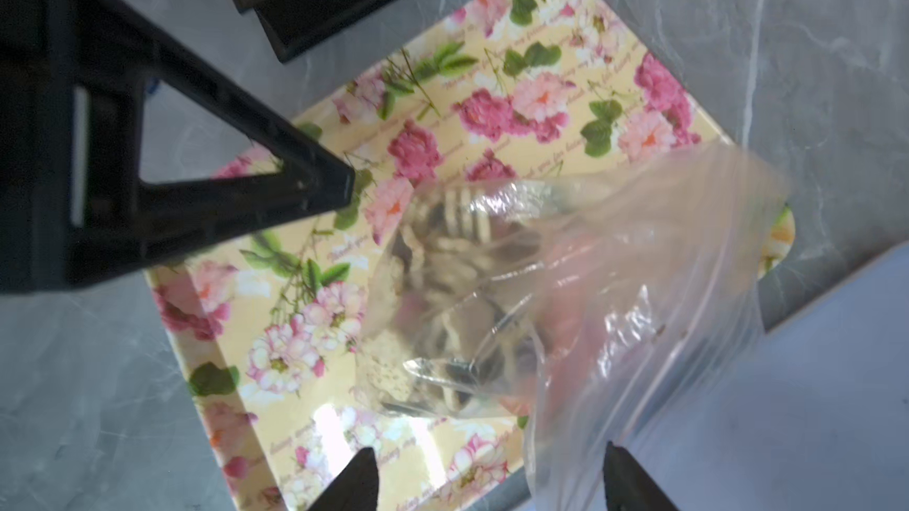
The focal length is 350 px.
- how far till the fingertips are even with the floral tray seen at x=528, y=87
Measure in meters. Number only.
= 0.172
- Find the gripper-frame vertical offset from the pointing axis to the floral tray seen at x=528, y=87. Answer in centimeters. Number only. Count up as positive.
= 8.3
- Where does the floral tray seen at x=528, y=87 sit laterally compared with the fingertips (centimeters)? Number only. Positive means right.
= 2.0
